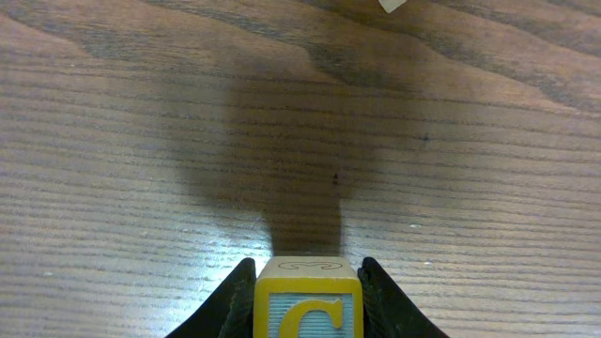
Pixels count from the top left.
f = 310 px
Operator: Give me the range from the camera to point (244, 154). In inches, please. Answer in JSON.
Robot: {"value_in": 4.5}
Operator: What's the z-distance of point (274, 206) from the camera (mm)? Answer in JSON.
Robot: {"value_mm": 119}
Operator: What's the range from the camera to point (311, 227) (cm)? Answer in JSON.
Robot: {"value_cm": 12.1}
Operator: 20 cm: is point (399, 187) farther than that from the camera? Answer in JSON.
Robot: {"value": false}
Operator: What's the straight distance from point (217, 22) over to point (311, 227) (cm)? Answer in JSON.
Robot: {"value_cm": 8.3}
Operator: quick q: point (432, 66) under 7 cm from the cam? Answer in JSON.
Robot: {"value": false}
